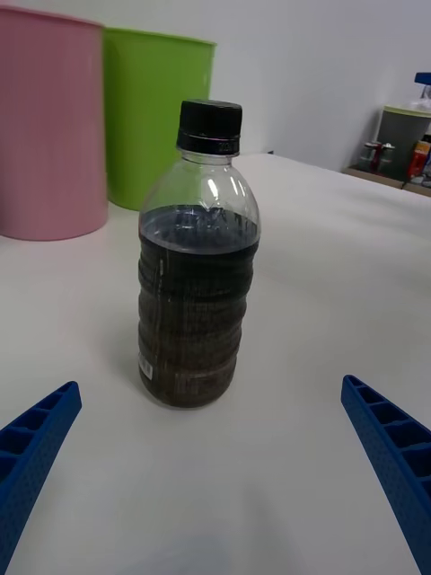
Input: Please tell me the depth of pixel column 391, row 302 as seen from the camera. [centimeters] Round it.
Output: 38 centimeters.
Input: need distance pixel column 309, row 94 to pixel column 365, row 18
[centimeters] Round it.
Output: 32 centimeters.
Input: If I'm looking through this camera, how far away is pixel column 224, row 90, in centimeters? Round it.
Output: 75 centimeters.
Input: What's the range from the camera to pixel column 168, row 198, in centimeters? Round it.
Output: 18 centimeters.
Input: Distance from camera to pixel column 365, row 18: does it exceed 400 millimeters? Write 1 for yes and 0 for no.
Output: 1
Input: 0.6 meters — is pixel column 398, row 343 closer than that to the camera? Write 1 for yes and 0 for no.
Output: 1
